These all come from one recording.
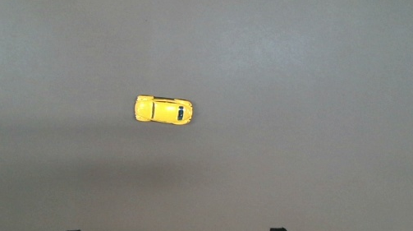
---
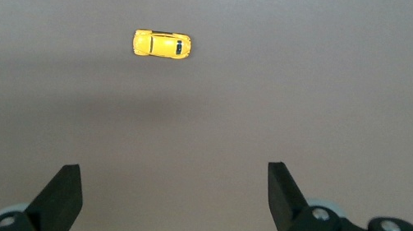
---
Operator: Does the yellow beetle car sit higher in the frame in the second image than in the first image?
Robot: yes
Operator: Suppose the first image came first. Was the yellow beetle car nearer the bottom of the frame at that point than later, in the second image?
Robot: yes
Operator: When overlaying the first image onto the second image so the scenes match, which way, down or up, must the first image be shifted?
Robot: up
